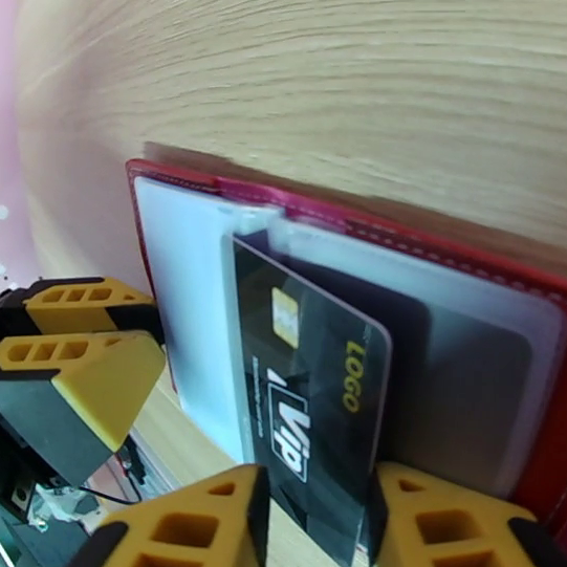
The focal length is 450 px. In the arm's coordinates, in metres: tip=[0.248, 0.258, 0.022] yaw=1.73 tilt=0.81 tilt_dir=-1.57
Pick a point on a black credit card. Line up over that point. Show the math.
Black credit card: at (319, 394)
Going straight down, the gripper lands at: (333, 476)
Offset right in the image ≈ -0.006 m
Offset up in the image ≈ 0.022 m
Image right, in the arm's axes = (cos(yaw), sin(yaw)) = (cos(1.73), sin(1.73)) = (-0.159, 0.987)
Image up, in the arm's axes = (-sin(yaw), cos(yaw)) = (-0.987, -0.159)
Move = offset right × image right + offset up × image up = -0.006 × (-0.159, 0.987) + 0.022 × (-0.987, -0.159) = (-0.021, -0.009) m
New position = tip + move = (0.248, 0.258) + (-0.021, -0.009) = (0.227, 0.249) m
Distance to move = √((-0.021)² + (-0.009)²) = 0.023 m
Lined up already (within 0.02 m)? 0.023 ≥ 0.02, so no
